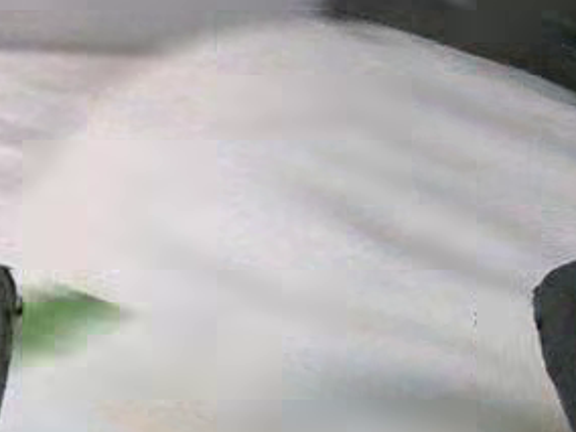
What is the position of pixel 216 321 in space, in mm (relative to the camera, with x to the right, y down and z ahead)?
(-18, 25, 197)

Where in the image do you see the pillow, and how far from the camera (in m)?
(380,420), 0.173 m

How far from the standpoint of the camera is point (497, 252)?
20.1 centimetres

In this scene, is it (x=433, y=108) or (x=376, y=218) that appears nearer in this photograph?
(x=376, y=218)

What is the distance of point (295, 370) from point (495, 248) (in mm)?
58

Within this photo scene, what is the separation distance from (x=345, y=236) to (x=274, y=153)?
0.056m

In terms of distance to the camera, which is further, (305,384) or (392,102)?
(392,102)

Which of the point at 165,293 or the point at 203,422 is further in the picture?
the point at 165,293

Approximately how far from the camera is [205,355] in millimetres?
190

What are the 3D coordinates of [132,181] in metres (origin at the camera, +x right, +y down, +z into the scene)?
(-0.051, -0.011, 0.269)

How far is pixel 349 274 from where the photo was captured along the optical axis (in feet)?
0.658

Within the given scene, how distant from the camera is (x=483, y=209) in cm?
21.9

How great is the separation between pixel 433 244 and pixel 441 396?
0.147 feet

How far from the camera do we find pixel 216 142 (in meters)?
0.275

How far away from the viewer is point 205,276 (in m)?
0.210

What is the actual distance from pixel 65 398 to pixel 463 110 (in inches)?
6.26

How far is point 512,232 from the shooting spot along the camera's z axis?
0.682ft

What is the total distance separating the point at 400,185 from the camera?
9.14 inches
